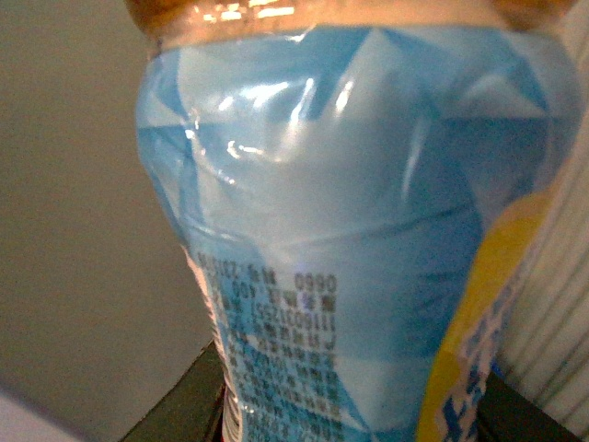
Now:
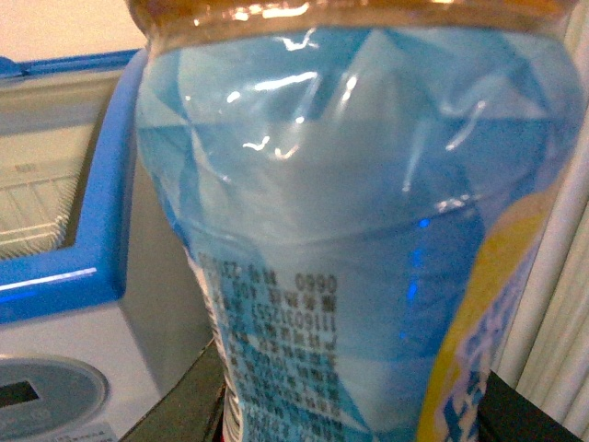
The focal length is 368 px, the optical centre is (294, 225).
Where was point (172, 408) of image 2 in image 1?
on the gripper
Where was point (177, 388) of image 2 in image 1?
on the gripper
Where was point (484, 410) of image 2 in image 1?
on the gripper
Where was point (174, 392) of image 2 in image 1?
on the gripper
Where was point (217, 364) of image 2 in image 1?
on the gripper
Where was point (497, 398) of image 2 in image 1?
on the gripper
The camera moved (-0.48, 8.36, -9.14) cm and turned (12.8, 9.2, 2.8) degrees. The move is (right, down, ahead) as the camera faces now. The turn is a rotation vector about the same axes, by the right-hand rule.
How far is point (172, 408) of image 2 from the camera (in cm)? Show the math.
Match in image 1: it moves with the camera, so can't triangulate
Depth by eye ≈ 6.3 cm
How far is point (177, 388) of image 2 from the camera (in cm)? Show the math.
Match in image 1: it moves with the camera, so can't triangulate
Depth by eye ≈ 6.6 cm
